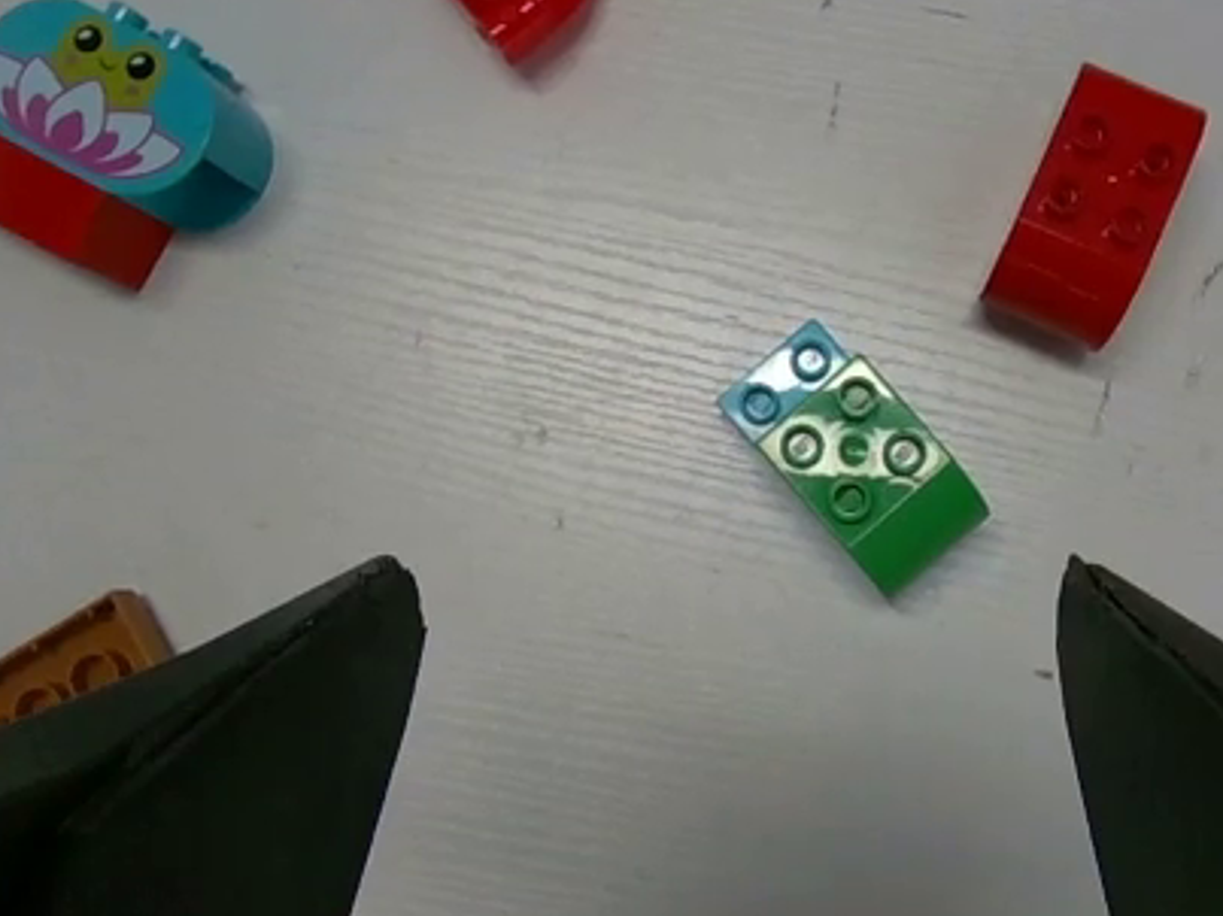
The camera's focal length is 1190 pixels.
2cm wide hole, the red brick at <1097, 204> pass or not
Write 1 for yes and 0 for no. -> 0
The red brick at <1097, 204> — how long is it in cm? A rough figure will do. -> About 6cm.
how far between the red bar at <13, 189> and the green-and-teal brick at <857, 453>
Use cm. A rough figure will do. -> Estimated: 21cm.
